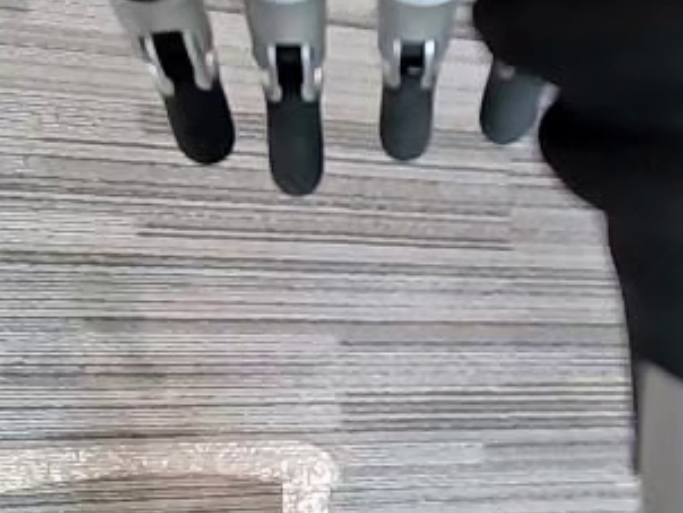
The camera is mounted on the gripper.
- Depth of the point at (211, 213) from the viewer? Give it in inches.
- 23.5 in
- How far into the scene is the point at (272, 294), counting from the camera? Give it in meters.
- 0.591 m
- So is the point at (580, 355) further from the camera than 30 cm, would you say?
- yep
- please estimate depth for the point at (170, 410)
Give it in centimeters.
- 55.2 cm
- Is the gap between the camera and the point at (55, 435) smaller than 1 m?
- yep
